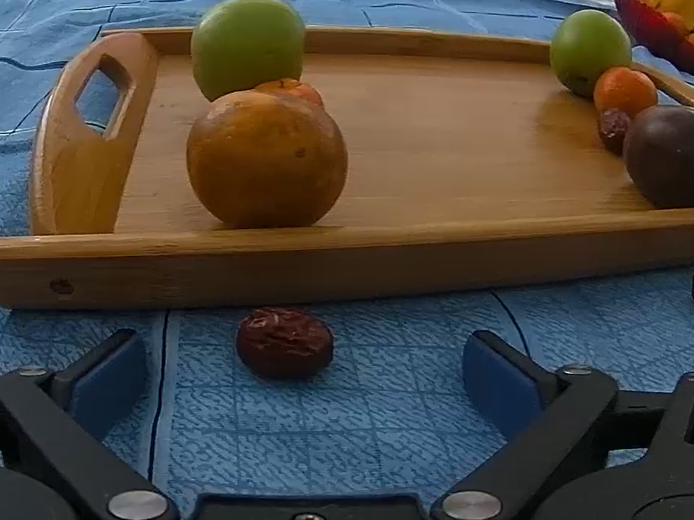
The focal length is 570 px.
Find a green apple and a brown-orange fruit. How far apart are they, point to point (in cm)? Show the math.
Green apple: at (249, 41), depth ≈ 25.4 cm
Brown-orange fruit: at (266, 158), depth ≈ 16.8 cm
Offset in the image plane ≈ 6.3 cm
Depth offset = 25.4 - 16.8 = 8.6 cm
Straight-line distance = √(offset in the image plane² + depth offset²) = √(6.3² + 8.6²) = 10.7 cm
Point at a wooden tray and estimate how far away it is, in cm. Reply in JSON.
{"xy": [482, 179], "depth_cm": 24.4}
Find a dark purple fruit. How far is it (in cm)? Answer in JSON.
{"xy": [685, 158], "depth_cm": 20.3}
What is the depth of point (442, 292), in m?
0.181
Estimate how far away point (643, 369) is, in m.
0.151
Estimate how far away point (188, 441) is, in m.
0.127
